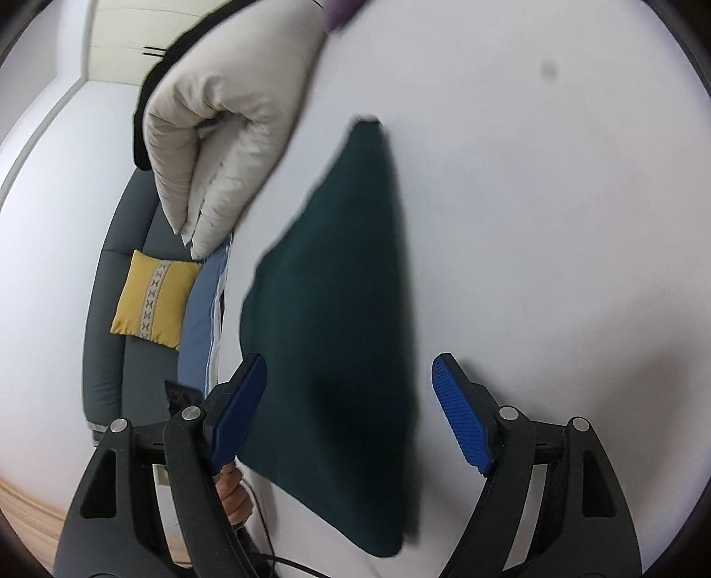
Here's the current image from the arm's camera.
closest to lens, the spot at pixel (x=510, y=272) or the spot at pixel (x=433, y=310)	the spot at pixel (x=510, y=272)
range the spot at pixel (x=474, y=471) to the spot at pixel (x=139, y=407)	156 cm
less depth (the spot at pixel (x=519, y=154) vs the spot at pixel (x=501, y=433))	the spot at pixel (x=501, y=433)
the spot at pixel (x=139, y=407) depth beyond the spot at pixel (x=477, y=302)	86 cm
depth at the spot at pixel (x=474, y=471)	11 cm
